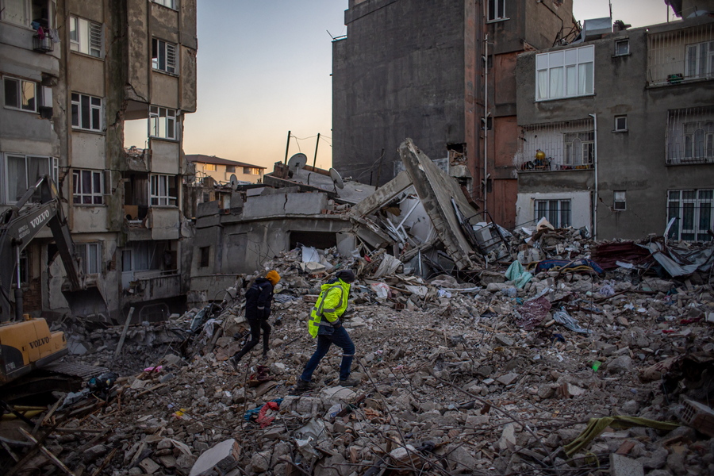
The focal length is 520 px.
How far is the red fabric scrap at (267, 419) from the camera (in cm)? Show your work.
Opposite edges: (272, 401), (261, 427)
Physical span ≈ 34.5 cm
Apparent span = √((272 - 261)² + (427 - 401)²) = 28 px
Distance = focal length · physical span / apparent span = 520 · 34.5 / 28 = 640.7 cm
